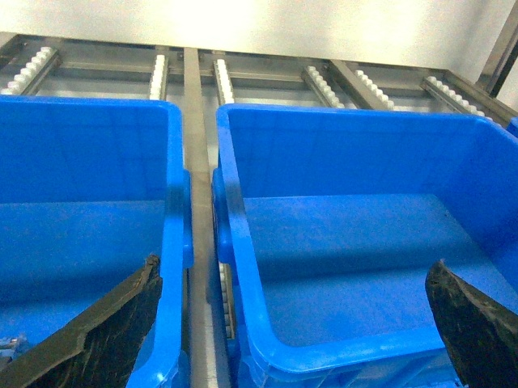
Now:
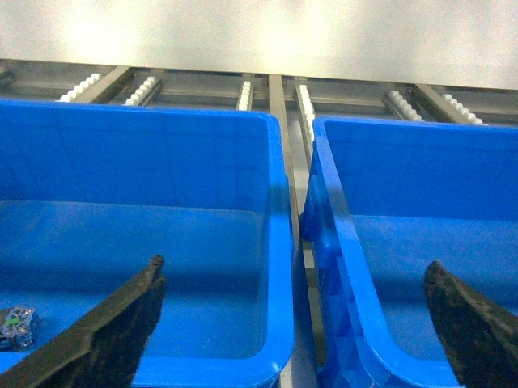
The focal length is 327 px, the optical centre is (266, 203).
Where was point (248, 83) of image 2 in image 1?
[161, 57]
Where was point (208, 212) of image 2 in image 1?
[117, 205]
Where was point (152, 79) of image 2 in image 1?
[47, 50]
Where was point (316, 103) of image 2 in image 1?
[235, 79]
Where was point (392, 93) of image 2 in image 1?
[309, 68]
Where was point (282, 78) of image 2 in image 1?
[199, 51]
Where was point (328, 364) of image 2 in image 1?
[234, 349]
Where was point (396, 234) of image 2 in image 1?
[306, 213]
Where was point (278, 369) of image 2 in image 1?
[162, 379]
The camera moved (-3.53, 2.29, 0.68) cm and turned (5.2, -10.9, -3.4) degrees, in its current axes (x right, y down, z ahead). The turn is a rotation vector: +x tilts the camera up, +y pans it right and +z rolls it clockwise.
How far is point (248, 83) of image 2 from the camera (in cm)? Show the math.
In image 1: (161, 57)
Lens distortion: small
Without the rotation = (161, 57) rotated by (-5.2, 10.9, 3.4) degrees = (236, 92)
Parallax in x = 236 − 248 = -12 px
Pixels from centre = 236 − 266 = -30 px
Depth = (focal length × move right − pixels from centre × move ahead) ÷ parallax = (327 × (-3.53) − (-30) × 0.68) ÷ (-12) = (-1154.31 − (-20.4)) ÷ (-12) = -1133.91 ÷ (-12) = 94.5 cm
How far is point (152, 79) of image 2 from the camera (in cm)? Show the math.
In image 1: (47, 50)
Lens distortion: small
Without the rotation = (47, 50) rotated by (-5.2, 10.9, 3.4) degrees = (141, 88)
Parallax in x = 141 − 152 = -11 px
Pixels from centre = 141 − 266 = -125 px
Depth = (focal length × move right − pixels from centre × move ahead) ÷ parallax = (327 × (-3.53) − (-125) × 0.68) ÷ (-11) = (-1154.31 − (-85)) ÷ (-11) = -1069.31 ÷ (-11) = 97.2 cm
